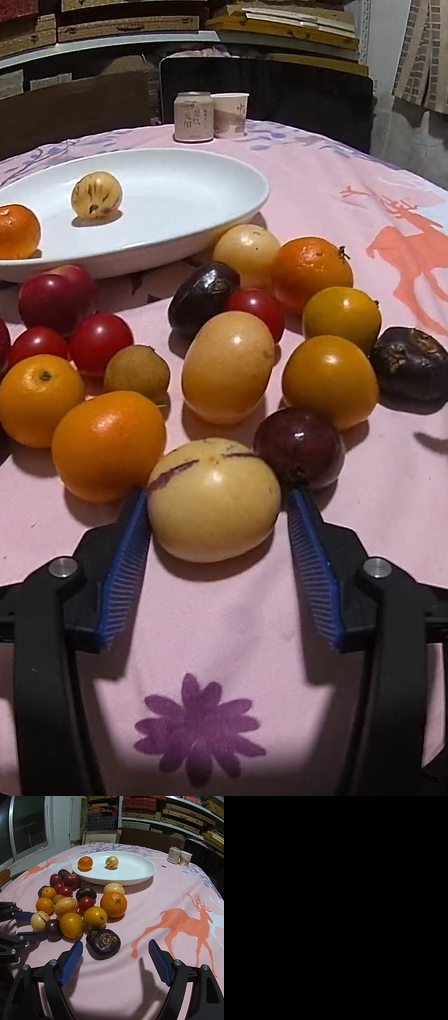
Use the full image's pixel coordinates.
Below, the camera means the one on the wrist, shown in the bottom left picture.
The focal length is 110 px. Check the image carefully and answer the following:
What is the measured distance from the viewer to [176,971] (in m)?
0.057

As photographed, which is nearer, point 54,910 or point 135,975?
point 135,975

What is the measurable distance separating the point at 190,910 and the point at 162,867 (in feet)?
0.857

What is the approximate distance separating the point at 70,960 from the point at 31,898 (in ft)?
0.790

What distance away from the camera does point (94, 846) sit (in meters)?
0.624

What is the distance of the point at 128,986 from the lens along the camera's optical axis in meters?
0.100

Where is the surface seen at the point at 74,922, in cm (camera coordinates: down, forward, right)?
(2.0, 14.3, -5.3)

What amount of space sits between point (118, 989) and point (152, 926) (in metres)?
0.114

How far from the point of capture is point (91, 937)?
0.441 ft

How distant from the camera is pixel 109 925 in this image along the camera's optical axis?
6.80 inches

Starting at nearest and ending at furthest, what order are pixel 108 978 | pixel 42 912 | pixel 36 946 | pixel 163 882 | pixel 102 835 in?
pixel 108 978 → pixel 36 946 → pixel 42 912 → pixel 163 882 → pixel 102 835

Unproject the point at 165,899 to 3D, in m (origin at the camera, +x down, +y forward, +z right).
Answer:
(-0.021, 0.225, 0.124)

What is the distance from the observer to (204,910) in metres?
0.205

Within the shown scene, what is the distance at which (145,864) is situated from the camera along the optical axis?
335 millimetres

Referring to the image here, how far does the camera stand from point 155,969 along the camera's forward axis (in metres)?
0.115

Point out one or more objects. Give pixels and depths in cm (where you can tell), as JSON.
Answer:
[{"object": "white plate", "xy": [132, 879]}, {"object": "dark wrinkled fruit", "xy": [103, 943], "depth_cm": 12.8}]

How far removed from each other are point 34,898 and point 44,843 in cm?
143.1

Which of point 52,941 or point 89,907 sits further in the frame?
point 89,907
